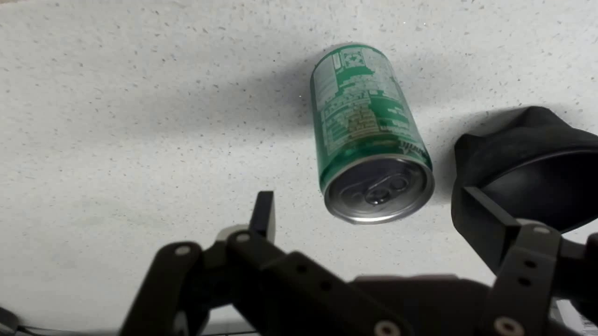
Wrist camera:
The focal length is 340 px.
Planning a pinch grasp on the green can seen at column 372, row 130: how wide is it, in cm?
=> About 5.2 cm across.
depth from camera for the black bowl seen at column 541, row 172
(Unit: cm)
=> Maybe 27.2 cm.
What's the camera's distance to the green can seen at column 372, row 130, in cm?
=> The depth is 15.9 cm.
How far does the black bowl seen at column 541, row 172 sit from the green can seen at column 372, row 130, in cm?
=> About 19.5 cm.
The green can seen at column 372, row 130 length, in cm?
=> My estimate is 10.9 cm.
